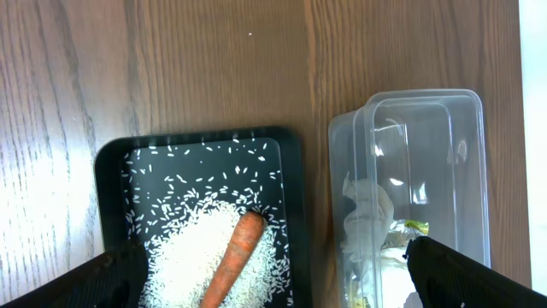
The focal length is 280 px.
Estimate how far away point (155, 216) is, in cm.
28.4
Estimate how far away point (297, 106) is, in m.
0.324
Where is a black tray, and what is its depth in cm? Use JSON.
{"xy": [284, 193], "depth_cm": 32.0}
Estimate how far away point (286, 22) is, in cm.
31.9
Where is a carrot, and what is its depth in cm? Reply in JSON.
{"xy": [245, 235], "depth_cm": 28.4}
